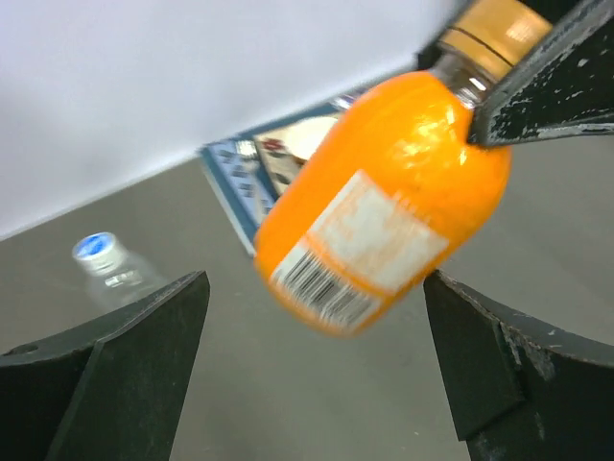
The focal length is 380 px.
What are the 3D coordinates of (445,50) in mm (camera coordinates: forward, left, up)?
(117, -42, 57)

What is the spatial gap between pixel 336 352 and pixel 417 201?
0.396 m

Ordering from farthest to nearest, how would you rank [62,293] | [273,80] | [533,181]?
1. [273,80]
2. [533,181]
3. [62,293]

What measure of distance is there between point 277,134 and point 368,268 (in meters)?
0.644

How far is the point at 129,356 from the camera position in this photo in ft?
0.294

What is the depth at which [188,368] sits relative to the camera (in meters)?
0.124

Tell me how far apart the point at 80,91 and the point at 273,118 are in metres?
0.361

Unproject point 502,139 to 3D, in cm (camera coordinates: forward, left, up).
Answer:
(10.4, -5.3, 2.5)

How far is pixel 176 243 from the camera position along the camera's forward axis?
23.76 inches

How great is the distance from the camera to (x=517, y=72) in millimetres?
96

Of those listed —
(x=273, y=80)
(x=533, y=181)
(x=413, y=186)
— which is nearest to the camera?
(x=413, y=186)

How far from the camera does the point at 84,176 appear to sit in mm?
674

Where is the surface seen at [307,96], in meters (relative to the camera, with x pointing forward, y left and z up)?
(0.834, 0.010, 0.299)

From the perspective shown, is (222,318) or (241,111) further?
(241,111)

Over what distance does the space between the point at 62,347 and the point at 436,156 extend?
0.102m

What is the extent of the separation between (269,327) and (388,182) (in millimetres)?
421

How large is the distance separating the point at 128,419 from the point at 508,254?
57.0 centimetres

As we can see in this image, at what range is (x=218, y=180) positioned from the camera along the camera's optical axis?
2.256ft

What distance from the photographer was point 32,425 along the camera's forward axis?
0.203 ft

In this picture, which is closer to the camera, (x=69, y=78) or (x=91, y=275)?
(x=91, y=275)

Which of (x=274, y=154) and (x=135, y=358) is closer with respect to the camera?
(x=135, y=358)

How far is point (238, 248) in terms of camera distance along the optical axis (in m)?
0.588

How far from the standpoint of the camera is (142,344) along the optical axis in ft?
0.313
